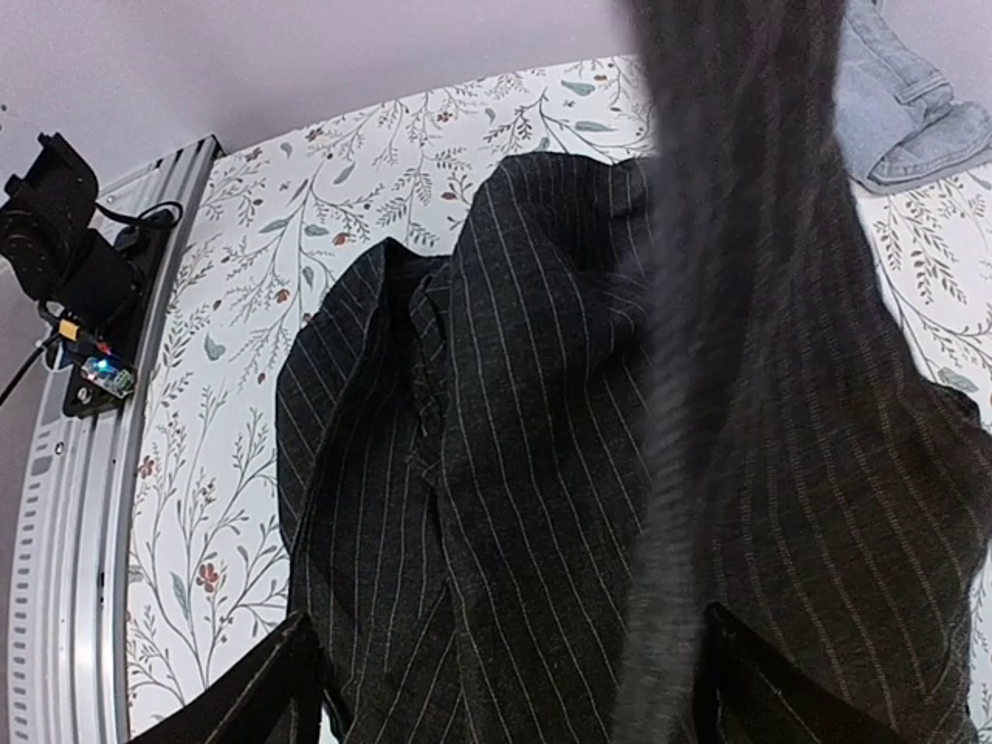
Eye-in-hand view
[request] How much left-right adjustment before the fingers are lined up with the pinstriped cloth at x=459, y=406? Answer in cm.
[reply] About 1.7 centimeters left.
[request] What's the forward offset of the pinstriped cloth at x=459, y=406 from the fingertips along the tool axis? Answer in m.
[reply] 0.124 meters ahead.
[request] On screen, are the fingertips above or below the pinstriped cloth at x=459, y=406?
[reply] In the camera image, the fingertips are below the pinstriped cloth at x=459, y=406.
